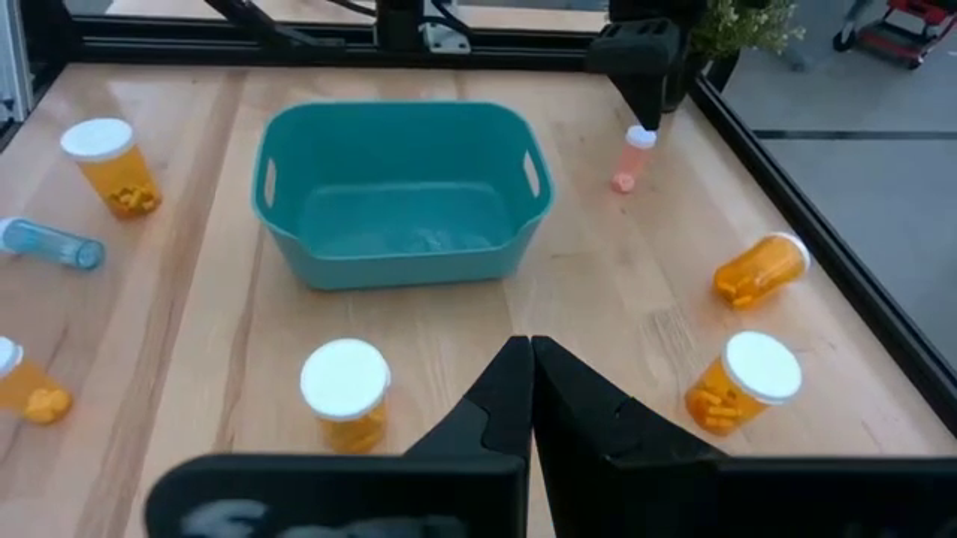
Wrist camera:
Q: If someone denied that the small medicine bottle at (347, 375) is farther from the camera than the pink bottle at (639, 139), would they be right or wrong?
A. right B. wrong
A: A
Q: With depth measured from the camera, does `depth(the small medicine bottle at (347, 375)) > depth(the pink bottle at (639, 139))` hold?
A. no B. yes
A: A
Q: If a laser dot intended for the pink bottle at (639, 139) fell on the small medicine bottle at (347, 375), would the dot be off to the right or left of where it should be?
A. left B. right
A: A
Q: Scanning the photo from top to bottom, do you reach the small medicine bottle at (347, 375) after the pink bottle at (639, 139)?
A. no B. yes
A: B
Q: Suppose the small medicine bottle at (347, 375) gets towed away from the pink bottle at (639, 139). Which side of the small medicine bottle at (347, 375) is at the back, left or right?
A. right B. left
A: A
Q: In OpenGL-style texture coordinates with v = 0 at the bottom of the image, which has the greater v, the small medicine bottle at (347, 375) or the pink bottle at (639, 139)?
A. the small medicine bottle B. the pink bottle
A: B
